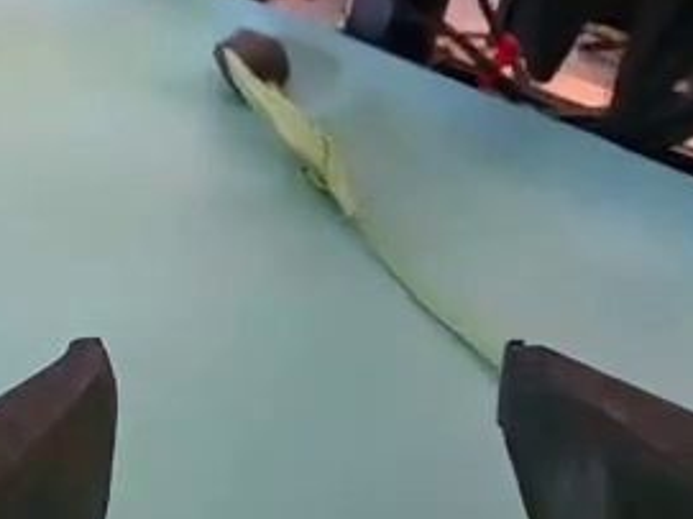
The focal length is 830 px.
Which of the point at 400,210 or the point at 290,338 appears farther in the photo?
the point at 400,210

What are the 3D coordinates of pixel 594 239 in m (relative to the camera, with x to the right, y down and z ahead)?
(0.115, -0.010, 0.408)

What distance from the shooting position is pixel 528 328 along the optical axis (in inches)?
13.12

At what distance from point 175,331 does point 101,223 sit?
0.070 meters

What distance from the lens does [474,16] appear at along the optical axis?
1.626 ft

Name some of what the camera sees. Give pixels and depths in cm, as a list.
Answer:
- loose dark tulip (259, 60): 43.2 cm

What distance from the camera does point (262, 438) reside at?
25.1cm

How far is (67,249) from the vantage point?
0.996 feet

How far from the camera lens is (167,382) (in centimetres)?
26.0

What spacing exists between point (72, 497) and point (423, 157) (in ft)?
1.215

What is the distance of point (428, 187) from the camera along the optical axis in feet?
1.355

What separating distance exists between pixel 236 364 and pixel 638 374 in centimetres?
15.4

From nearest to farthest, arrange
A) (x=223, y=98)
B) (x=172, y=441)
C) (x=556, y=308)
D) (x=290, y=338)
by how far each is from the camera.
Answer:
(x=172, y=441) → (x=290, y=338) → (x=556, y=308) → (x=223, y=98)

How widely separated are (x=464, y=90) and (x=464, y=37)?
1.96 inches

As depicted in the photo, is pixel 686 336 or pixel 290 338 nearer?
pixel 290 338

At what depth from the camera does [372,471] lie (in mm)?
252

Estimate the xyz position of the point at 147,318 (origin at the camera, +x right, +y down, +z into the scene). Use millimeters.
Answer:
(-70, 20, 283)

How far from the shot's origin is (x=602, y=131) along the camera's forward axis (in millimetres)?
454
